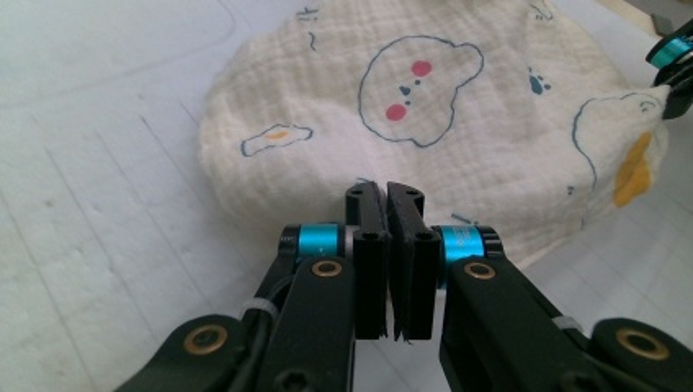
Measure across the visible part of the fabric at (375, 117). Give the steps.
Actual size ≈ 21.1 cm
Edges: (209, 101), (666, 147)
Apparent size = √((666 − 209)² + (147 − 101)²) = 459 px
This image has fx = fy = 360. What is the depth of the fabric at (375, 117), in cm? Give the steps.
Distance from the camera = focal length × actual size ÷ apparent size = 360 × 21.1 ÷ 459 = 16.5 cm
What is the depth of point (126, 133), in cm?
16.2
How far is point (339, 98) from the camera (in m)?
0.161
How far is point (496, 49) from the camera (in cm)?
16.0
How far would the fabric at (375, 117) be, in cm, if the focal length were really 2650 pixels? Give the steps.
Distance from the camera = focal length × actual size ÷ apparent size = 2650 × 21.1 ÷ 459 = 121.8 cm
